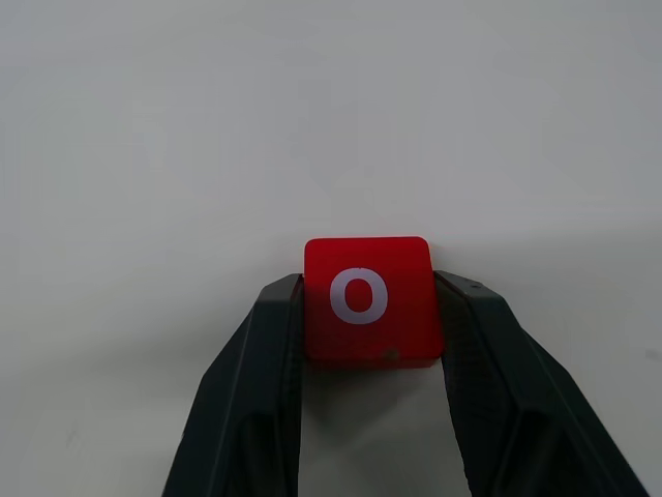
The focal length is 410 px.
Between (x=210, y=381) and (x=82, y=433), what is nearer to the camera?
(x=210, y=381)

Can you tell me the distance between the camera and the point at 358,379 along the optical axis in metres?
0.105

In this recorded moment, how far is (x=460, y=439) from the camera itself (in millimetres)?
78

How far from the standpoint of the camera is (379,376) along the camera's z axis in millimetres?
105

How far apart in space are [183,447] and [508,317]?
0.056 meters

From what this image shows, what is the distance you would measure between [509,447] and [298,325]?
42mm

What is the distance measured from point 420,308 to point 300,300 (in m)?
0.027

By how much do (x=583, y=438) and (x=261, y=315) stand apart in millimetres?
53

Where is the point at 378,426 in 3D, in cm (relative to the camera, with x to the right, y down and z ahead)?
(1.2, 4.3, 9.9)

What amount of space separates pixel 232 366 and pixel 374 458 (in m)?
0.048

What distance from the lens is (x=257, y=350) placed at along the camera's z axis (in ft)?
0.218

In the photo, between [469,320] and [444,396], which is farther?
[444,396]

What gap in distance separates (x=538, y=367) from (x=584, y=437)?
0.011 metres

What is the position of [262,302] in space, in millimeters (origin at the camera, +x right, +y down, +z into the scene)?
(-12, 10, 77)

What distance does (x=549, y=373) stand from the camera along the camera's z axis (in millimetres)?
64

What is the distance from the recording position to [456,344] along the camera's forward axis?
80 mm

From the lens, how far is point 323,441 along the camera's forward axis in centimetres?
9.6

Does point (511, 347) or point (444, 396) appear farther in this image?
point (444, 396)

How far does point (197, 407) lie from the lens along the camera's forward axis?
0.201 ft

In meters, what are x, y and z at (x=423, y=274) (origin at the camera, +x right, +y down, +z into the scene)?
(0.022, 0.006, 0.095)

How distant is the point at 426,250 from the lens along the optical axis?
0.322ft
